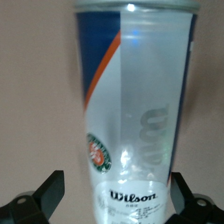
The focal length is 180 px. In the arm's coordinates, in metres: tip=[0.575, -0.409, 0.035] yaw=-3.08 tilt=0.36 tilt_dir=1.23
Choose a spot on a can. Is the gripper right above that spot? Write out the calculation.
Can: pixel (135, 116)
Where the gripper would land: (117, 182)
Error right in the picture ~ 0.019 m
Error up in the picture ~ 0.080 m
Picture right, in the arm's axes = (cos(yaw), sin(yaw)) = (cos(-3.08), sin(-3.08)) = (-0.998, -0.062)
Picture up, in the arm's axes = (-sin(yaw), cos(yaw)) = (0.062, -0.998)
Move = error right * picture right + error up * picture up = 0.019 * (-0.998, -0.062) + 0.080 * (0.062, -0.998) = (-0.014, -0.081) m
Goal = tip + move = (0.575, -0.409) + (-0.014, -0.081) = (0.561, -0.490) m
Length of the move = sqrt((-0.014)**2 + (-0.081)**2) = 0.082 m
Lined up (within 0.02 m)? 0.082 >= 0.02, so no
